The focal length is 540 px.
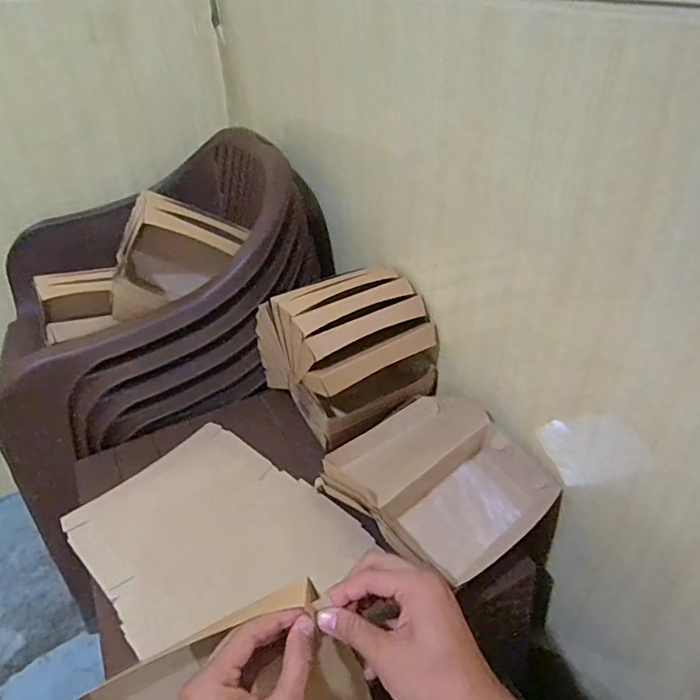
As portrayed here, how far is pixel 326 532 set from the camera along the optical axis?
644 millimetres

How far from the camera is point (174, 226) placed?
2.655 ft

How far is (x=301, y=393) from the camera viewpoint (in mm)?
752

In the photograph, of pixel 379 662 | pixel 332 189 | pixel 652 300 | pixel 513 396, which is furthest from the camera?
pixel 332 189

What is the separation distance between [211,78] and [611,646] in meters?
1.257

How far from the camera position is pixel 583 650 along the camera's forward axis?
0.666m

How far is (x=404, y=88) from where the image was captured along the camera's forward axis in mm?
661

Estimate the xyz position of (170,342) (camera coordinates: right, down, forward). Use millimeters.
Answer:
(-281, -12, 840)

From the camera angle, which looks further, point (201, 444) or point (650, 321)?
point (201, 444)

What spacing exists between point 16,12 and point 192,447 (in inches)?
38.64

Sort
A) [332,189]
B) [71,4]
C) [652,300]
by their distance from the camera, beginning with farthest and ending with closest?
1. [71,4]
2. [332,189]
3. [652,300]

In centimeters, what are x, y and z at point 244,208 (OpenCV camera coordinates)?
(-21.7, -29.0, 109.7)

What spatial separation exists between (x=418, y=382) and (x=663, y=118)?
17.25 inches

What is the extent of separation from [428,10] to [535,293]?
0.325 m

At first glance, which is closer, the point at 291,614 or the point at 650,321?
the point at 291,614

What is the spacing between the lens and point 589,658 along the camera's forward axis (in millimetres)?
660

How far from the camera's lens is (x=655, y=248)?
420 millimetres

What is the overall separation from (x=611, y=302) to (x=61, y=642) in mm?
1314

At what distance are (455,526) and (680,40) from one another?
49.7cm

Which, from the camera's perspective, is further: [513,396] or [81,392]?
[81,392]

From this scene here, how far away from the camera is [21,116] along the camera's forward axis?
3.794 ft

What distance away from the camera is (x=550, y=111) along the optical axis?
47.0 centimetres

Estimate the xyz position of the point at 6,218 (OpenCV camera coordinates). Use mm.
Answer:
(-782, -299, 1221)
